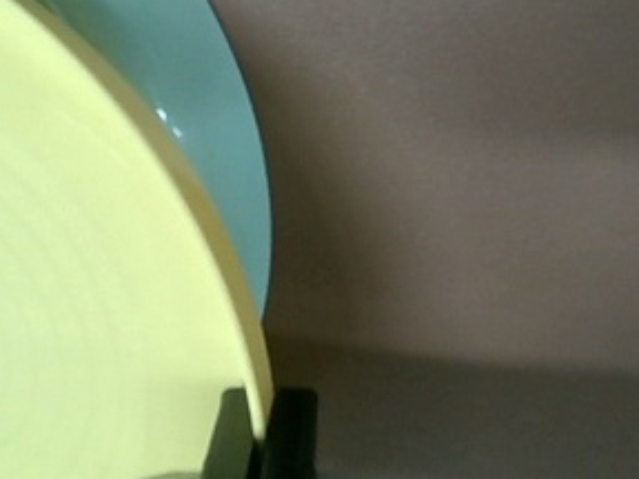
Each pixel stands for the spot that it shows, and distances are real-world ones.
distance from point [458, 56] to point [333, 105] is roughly 26 millimetres
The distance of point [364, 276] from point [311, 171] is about 24 millimetres.
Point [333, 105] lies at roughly 163 millimetres from the camera.
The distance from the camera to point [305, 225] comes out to 175 millimetres.
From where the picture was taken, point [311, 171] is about 170 millimetres away.
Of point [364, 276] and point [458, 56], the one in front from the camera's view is point [458, 56].
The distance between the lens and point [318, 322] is 183 millimetres.
